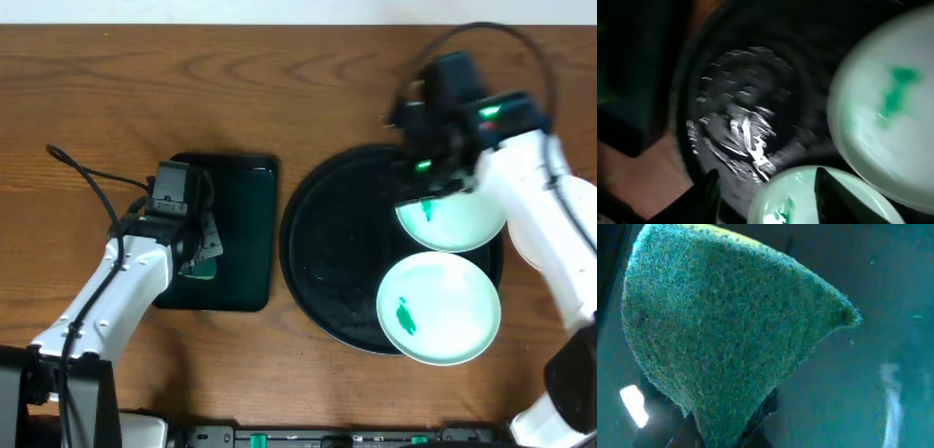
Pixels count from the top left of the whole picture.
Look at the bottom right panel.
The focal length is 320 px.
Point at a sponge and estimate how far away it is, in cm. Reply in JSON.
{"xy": [718, 325], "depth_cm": 8.2}
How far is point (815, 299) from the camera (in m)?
0.09
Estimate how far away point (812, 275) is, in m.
0.08
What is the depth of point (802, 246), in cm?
12.9
